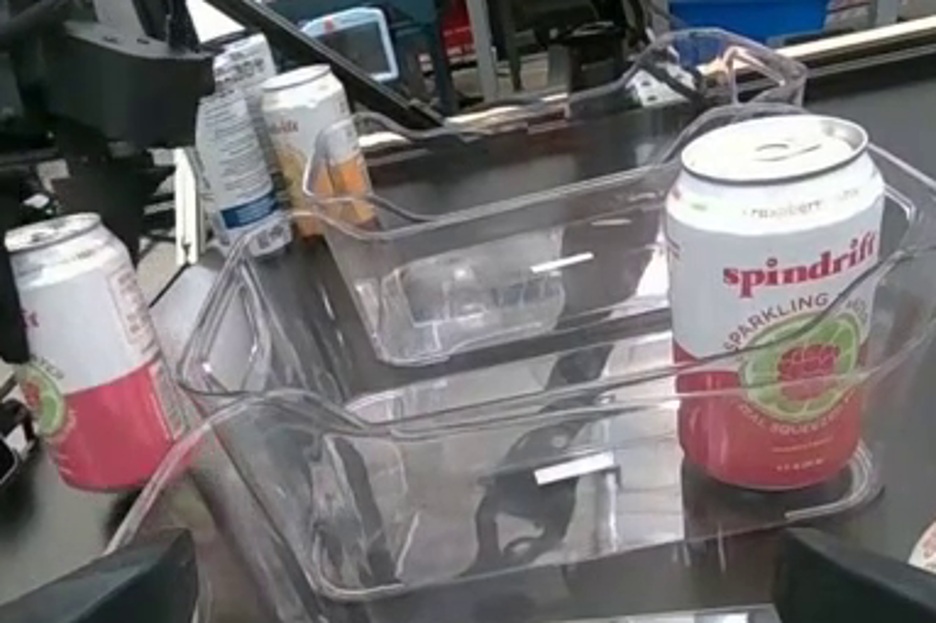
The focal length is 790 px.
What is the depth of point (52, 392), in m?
0.357
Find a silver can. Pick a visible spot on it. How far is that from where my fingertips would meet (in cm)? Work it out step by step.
Where the fingertips would meet: pixel (490, 555), depth ≈ 10.9 cm
Silver can: pixel (778, 191), depth ≈ 23.5 cm
Forward = object depth - fingertip depth = 23.5 - 10.9 = 12.6 cm
Right of the fingertips ≈ 9.9 cm
Down from the fingertips ≈ -8.7 cm
Straight-line distance = √(forward² + right² + down²) = √(12.6² + 9.9² + (-8.7)²) = 18.2 cm
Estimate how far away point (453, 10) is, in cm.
243.6
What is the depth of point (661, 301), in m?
0.436
